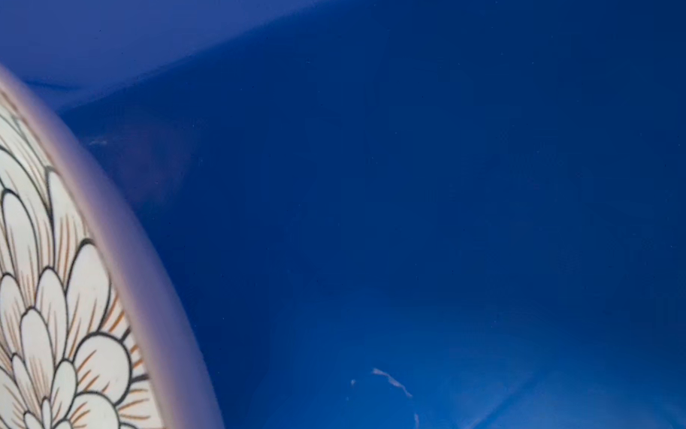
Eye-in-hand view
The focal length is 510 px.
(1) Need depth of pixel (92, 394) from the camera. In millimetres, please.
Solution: 119 mm.
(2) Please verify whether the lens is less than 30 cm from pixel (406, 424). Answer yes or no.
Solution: Yes.
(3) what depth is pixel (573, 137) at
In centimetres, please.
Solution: 12 cm.
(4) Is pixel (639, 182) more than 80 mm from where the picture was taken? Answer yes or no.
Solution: Yes.
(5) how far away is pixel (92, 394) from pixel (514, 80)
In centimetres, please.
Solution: 12 cm.
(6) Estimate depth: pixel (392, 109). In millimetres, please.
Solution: 135 mm.
